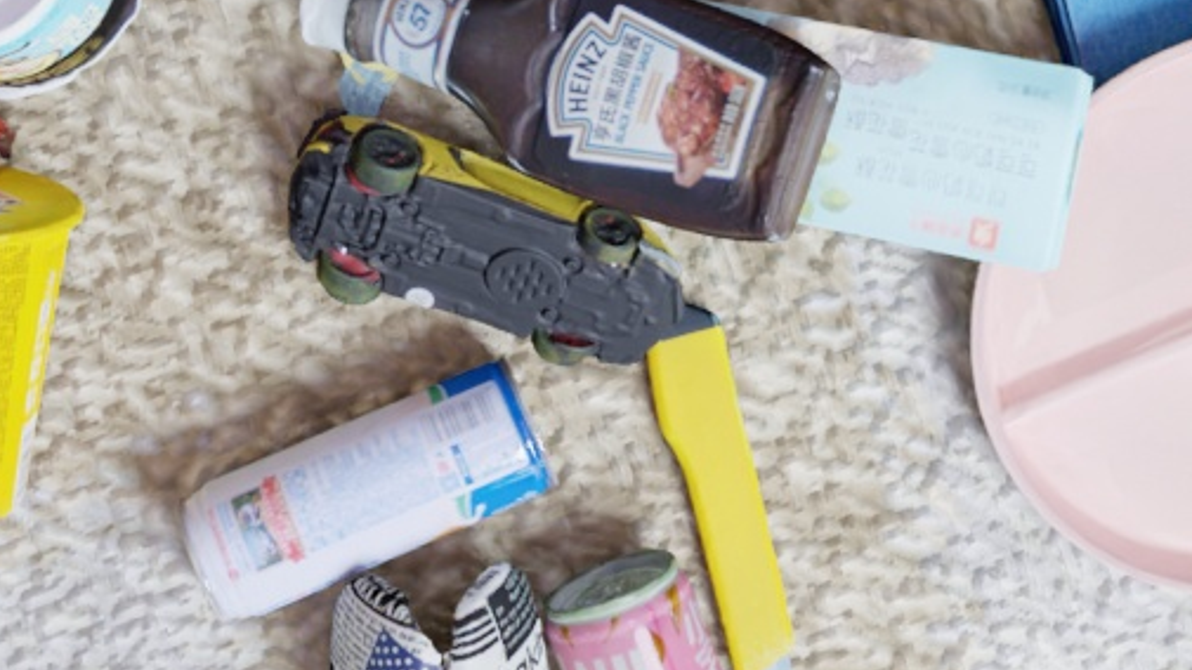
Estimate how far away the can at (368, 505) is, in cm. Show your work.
Endpoints: (195, 565), (530, 421)
True size ≈ 13.5 cm
Apparent size = sqrt((530 - 195)^2 + (565 - 421)^2) = 365 px
Focal length ≈ 2170 px
Depth = focal length * true size / apparent size = 2170 * 13.5 / 365 = 80.3 cm
